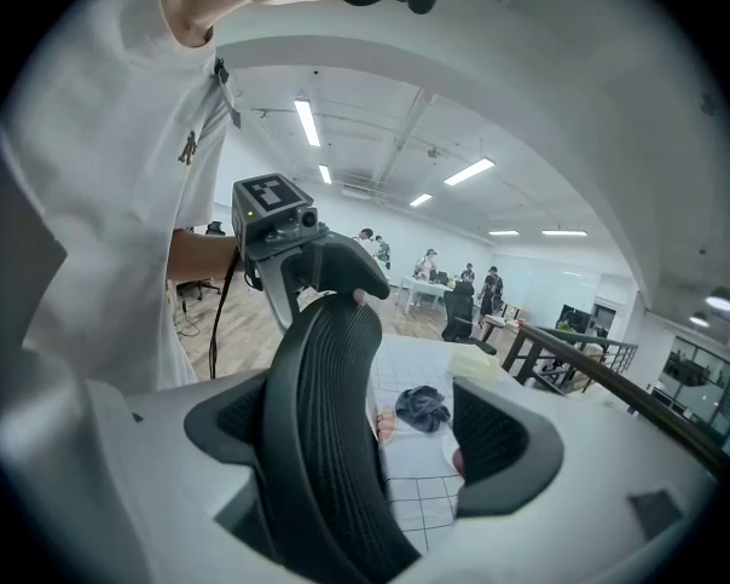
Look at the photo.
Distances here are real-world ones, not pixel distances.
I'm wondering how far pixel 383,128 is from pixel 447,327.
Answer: 299.6 cm
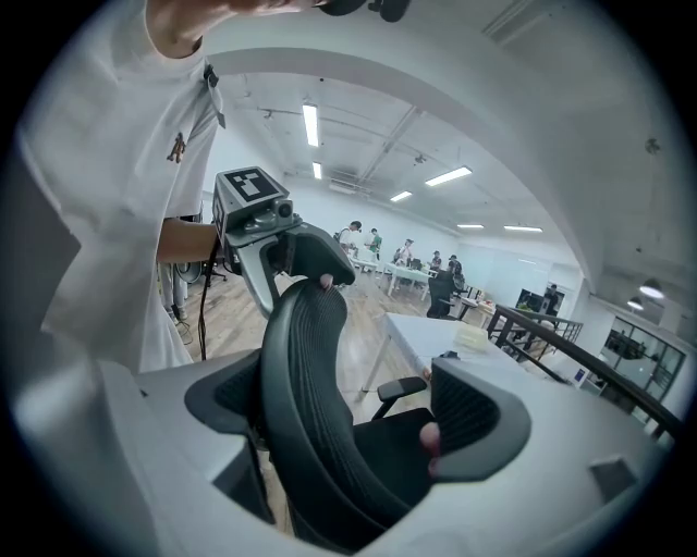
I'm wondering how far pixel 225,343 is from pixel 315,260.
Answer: 161.8 cm
